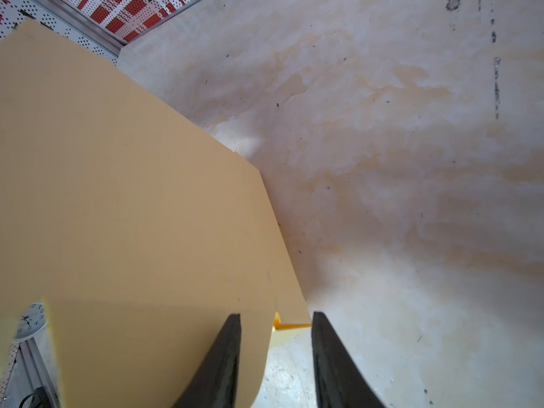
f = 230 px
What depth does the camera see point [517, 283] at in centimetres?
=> 13.0 centimetres.
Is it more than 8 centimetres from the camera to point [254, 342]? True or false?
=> True.
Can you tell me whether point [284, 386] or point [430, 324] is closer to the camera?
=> Point [430, 324].
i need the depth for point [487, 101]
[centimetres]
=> 15.4 centimetres.
